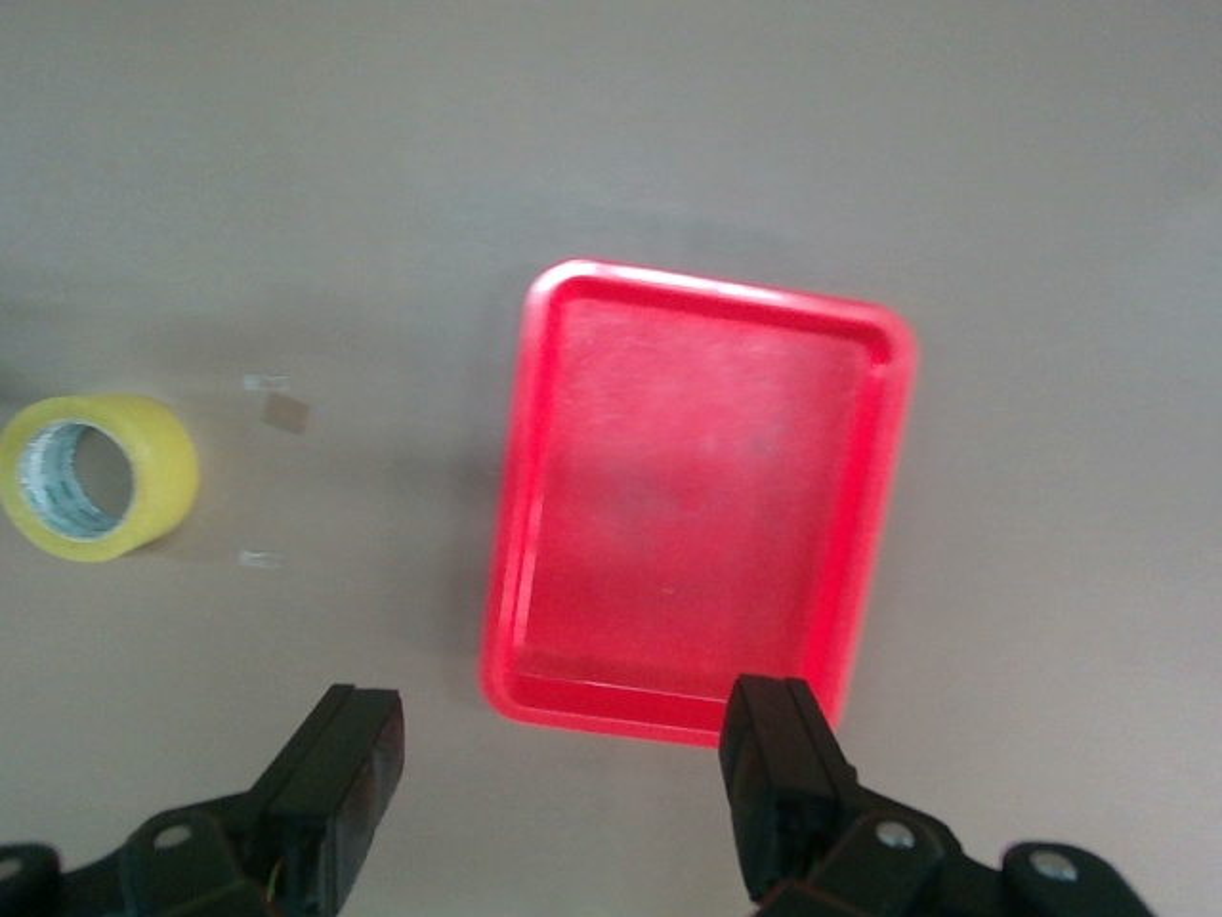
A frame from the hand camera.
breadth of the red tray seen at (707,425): 26.2 cm.
